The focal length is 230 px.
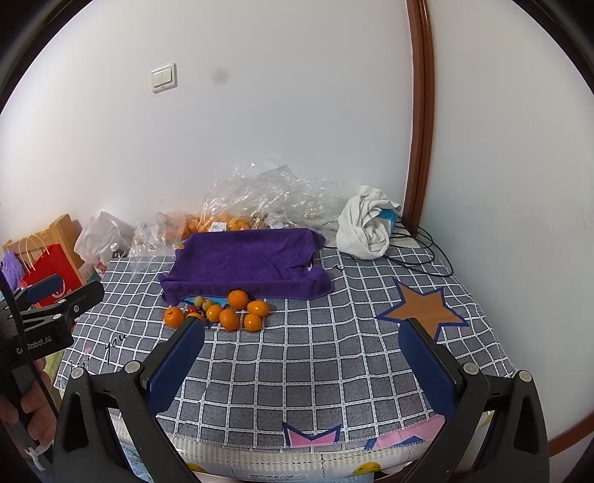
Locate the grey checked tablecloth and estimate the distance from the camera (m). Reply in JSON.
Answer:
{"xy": [316, 357], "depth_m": 0.339}

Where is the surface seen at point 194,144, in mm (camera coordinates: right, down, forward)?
(-333, -337, 601)

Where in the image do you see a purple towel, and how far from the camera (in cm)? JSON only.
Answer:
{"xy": [245, 260], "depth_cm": 54.8}

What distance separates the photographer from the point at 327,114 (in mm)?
590

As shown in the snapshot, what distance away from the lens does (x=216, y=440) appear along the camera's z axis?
0.725 feet

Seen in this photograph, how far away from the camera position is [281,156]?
65.6cm

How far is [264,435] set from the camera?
0.235 m

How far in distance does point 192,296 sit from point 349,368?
348 mm

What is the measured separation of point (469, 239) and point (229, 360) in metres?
0.612

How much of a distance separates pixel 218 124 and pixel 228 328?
1.869ft

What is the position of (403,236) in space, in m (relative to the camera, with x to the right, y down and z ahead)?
(0.304, -0.048, 0.636)

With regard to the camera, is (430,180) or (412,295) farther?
(430,180)

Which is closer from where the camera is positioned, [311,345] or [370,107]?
[311,345]

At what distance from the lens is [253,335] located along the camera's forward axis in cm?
37.7

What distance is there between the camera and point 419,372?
0.082 m

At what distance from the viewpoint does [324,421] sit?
252mm

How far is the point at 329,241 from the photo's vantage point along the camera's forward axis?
2.022 ft

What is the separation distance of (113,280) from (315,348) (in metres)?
0.573

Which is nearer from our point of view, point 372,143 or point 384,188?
point 372,143
